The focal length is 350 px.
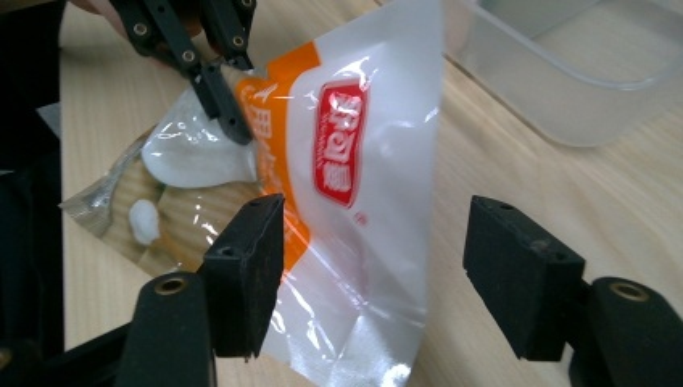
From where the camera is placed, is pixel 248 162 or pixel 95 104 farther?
pixel 95 104

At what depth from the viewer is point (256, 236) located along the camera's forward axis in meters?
0.08

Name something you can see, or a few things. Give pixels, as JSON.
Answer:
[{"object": "red label", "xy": [343, 141]}]

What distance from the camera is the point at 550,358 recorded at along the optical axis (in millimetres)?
72

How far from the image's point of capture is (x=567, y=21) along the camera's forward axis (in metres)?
0.22

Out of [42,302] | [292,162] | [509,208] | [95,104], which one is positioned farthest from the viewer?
[95,104]

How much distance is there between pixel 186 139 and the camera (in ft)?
0.60

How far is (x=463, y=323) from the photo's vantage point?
0.14 metres

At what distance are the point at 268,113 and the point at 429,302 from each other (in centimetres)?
10.4

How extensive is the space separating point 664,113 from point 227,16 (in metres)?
0.23

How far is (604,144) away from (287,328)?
0.563ft

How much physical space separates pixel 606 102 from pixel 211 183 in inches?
6.98

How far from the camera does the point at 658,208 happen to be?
0.15 m

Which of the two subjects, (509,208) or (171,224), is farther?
(171,224)

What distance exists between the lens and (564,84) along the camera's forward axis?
142 mm

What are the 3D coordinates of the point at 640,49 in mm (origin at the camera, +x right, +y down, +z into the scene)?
(172, -83, 200)

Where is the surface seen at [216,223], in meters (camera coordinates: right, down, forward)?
(-0.062, 0.015, 0.174)

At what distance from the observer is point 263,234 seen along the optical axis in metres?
0.08
